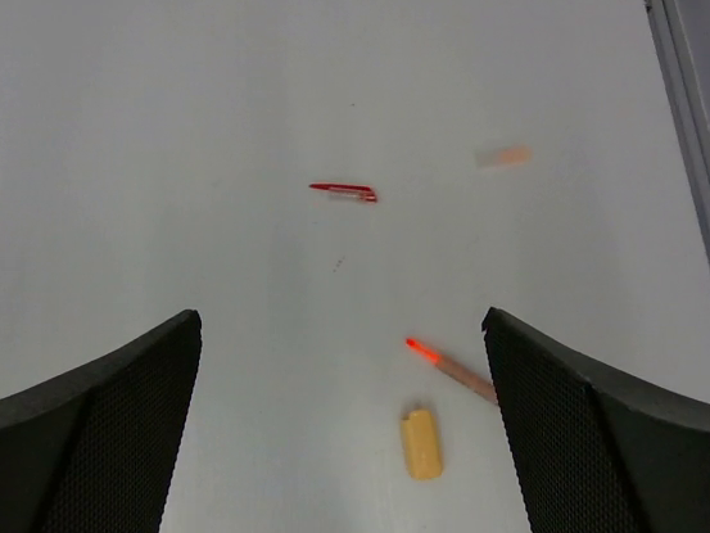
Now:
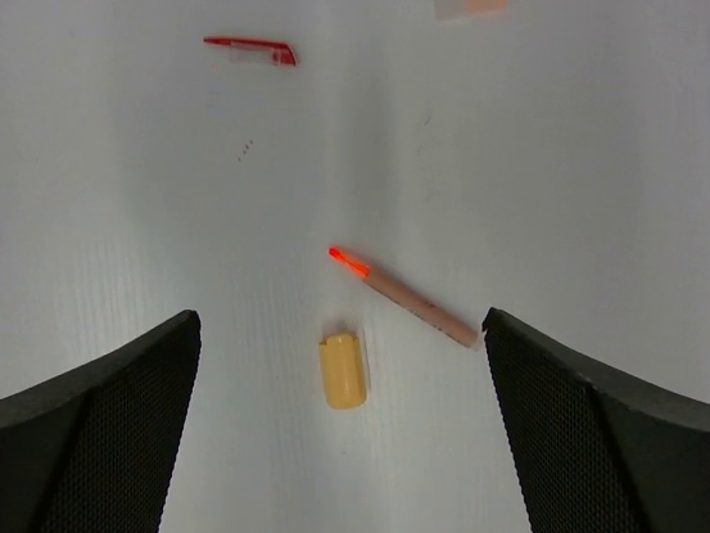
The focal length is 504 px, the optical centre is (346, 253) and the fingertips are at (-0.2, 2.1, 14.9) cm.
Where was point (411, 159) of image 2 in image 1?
[466, 271]
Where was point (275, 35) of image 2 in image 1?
[361, 181]
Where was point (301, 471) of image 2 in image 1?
out of view
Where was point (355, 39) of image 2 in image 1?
[418, 183]
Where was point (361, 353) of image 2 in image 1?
[438, 429]
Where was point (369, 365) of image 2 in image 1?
[445, 441]
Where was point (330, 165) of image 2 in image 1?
[404, 275]
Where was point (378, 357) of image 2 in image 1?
[453, 435]
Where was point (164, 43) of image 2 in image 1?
[281, 188]
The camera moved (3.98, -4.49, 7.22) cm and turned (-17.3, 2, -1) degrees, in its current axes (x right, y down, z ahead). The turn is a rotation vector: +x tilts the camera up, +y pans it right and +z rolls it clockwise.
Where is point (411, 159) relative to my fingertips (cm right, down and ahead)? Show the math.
Same point in image 1: (466, 271)
Lens distortion: small
Without the rotation = (466, 271) rotated by (17.3, -2, 1) degrees = (452, 118)
Parallax in x = 452 - 411 = 41 px
Pixels from centre = 452 - 346 = 106 px
Depth = (focal length * move right - pixels from centre * move ahead) / parallax = (504 * 3.98 - 106 * 7.22) / 41 = (2005.92 - 765.32) / 41 = 1240.6 / 41 = 30.3 cm
Right of the camera = (x - centre x) * depth / focal length = (411 - 346) * 30.3 / 504 = 3.9 cm
Down from the camera = (y - centre y) * depth / focal length = (159 - 253) * 30.3 / 504 = -5.7 cm
Offset = (right, down, depth) - fingertips = (3.9, -5.7, 30.3) - (-0.2, 2.1, 14.9) = (4.1, -7.8, 15.4) cm
If I closed now, would that point be between the fingertips? no
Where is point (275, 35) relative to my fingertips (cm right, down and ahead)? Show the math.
Same point in image 1: (361, 181)
Lens distortion: small
Without the rotation = (361, 181) rotated by (17.3, -2, 1) degrees = (347, 14)
Parallax in x = 347 - 275 = 72 px
Pixels from centre = 347 - 346 = 1 px
Depth = (focal length * move right - pixels from centre * move ahead) / parallax = (504 * 3.98 - 1 * 7.22) / 72 = (2005.92 - 7.22) / 72 = 1998.7 / 72 = 27.8 cm
Right of the camera = (x - centre x) * depth / focal length = (275 - 346) * 27.8 / 504 = -3.9 cm
Down from the camera = (y - centre y) * depth / focal length = (35 - 253) * 27.8 / 504 = -12.0 cm
Offset = (right, down, depth) - fingertips = (-3.9, -12.0, 27.8) - (-0.2, 2.1, 14.9) = (-3.7, -14.1, 12.9) cm
If I closed now, would that point be between the fingertips? no
